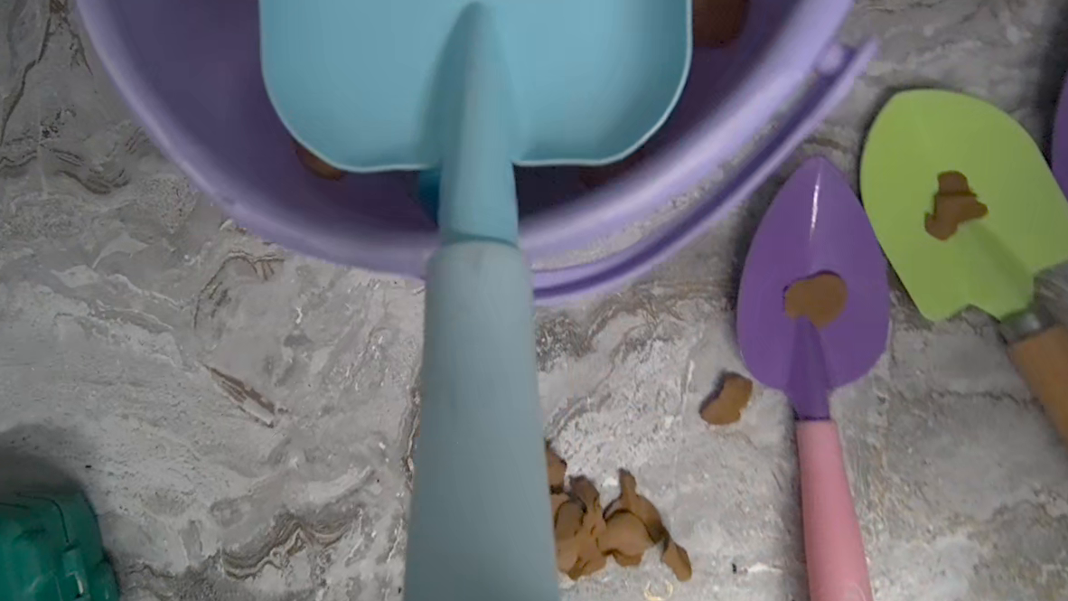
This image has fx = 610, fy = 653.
Operator: The purple blade @ x=817, y=236 — how wide is it in reality in centimeters? A rough figure will do. Write numbers in words.
Robot: Eight centimetres.
